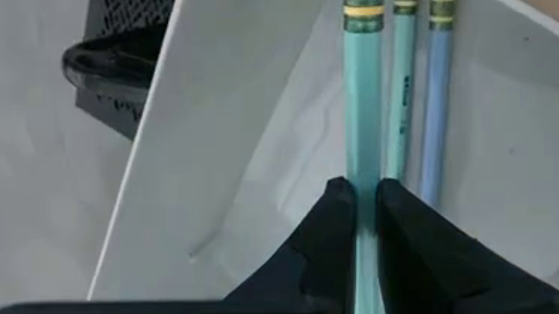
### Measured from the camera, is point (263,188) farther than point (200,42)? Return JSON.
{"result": true}

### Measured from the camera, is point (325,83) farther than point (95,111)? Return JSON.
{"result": false}

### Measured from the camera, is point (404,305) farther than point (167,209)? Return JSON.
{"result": false}

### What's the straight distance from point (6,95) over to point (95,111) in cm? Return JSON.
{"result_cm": 120.1}

